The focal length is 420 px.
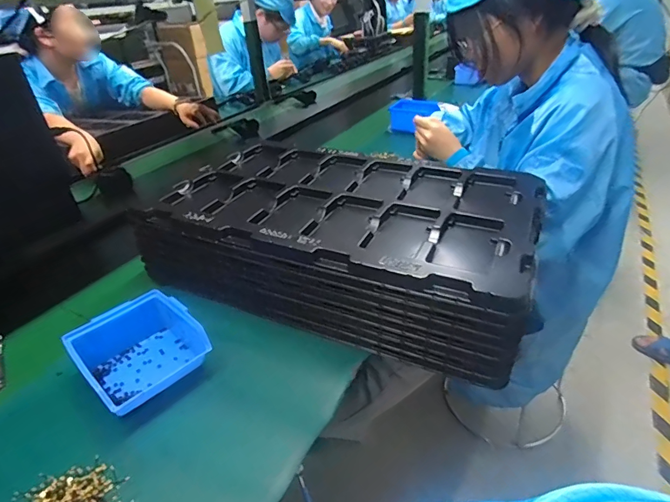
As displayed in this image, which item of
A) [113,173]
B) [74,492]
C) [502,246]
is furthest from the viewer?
[113,173]

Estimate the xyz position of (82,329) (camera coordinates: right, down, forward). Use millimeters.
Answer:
(-298, 93, 493)

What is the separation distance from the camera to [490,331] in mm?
446

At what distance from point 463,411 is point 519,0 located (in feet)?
3.33

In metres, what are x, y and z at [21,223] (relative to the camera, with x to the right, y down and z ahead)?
(-0.698, -0.061, 0.929)

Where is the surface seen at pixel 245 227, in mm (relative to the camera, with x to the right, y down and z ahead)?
(-118, -31, 551)

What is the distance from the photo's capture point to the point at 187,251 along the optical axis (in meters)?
0.61

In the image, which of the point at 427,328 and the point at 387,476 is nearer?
the point at 427,328

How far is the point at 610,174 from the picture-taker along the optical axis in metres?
0.73

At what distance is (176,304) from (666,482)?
1.23 metres

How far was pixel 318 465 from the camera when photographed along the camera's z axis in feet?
3.69

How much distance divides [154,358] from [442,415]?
92.8 cm

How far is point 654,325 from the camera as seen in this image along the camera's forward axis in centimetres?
143.0

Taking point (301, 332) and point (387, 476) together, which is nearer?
point (301, 332)

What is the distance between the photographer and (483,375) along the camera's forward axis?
47.8 centimetres

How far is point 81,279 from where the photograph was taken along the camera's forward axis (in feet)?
3.41

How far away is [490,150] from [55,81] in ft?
4.57

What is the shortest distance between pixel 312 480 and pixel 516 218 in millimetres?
898

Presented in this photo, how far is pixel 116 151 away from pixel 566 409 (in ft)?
4.98

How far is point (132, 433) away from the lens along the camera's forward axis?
0.45 metres

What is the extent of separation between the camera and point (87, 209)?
101.6 centimetres

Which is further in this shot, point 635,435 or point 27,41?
point 27,41

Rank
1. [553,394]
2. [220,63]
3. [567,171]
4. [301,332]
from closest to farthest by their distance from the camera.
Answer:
[301,332] → [567,171] → [553,394] → [220,63]
